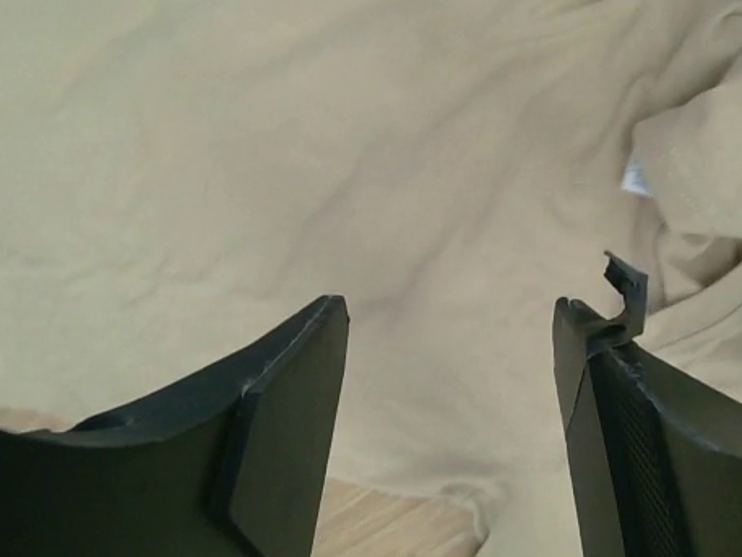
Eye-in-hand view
I need to center on the tan cloth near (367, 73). Shift left or right? Answer: left
Robot, how far forward along the tool axis is the tan cloth from your fingertips? Answer: around 22.8 centimetres
